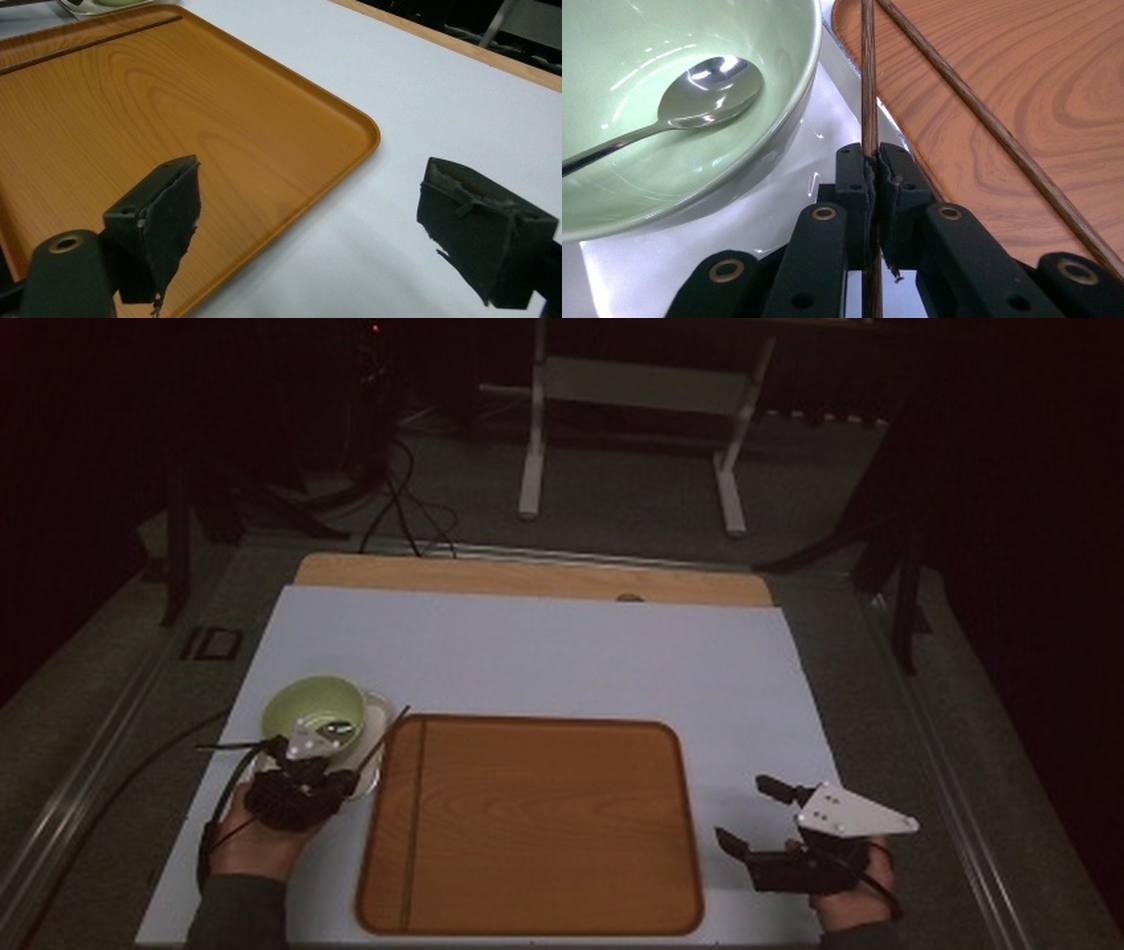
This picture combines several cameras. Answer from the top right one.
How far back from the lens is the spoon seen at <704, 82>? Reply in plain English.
5.1 inches.
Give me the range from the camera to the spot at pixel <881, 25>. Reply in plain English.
The camera is 6.4 inches from the spot at pixel <881, 25>.
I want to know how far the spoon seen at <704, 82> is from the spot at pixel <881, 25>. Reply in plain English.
Somewhere around 3.9 inches.
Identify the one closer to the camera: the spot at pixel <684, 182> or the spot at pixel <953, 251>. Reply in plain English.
Pretty sure it's the spot at pixel <953, 251>.
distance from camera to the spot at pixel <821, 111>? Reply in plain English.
It's roughly 5.7 inches from the lens.
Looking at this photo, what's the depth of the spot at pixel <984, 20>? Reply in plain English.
Looks like 6.5 inches.
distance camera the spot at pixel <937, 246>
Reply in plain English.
Around 2.5 inches.
